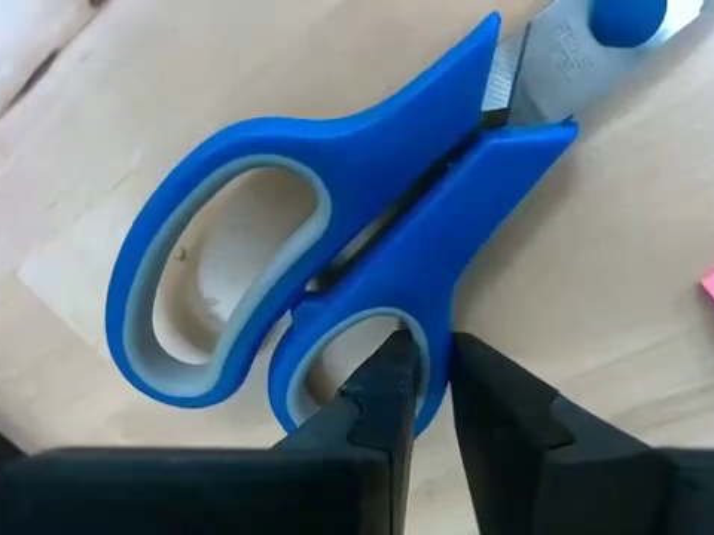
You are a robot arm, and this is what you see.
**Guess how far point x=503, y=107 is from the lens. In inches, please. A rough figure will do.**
I'd estimate 3 inches.

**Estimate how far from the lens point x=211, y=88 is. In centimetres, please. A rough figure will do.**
Point x=211, y=88 sits about 9 centimetres away.

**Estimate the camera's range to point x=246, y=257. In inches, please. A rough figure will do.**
Estimated at 4 inches.

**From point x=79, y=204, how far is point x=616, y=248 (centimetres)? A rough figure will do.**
Just about 11 centimetres.

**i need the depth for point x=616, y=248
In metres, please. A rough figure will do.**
Roughly 0.09 metres.

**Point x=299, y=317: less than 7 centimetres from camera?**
no

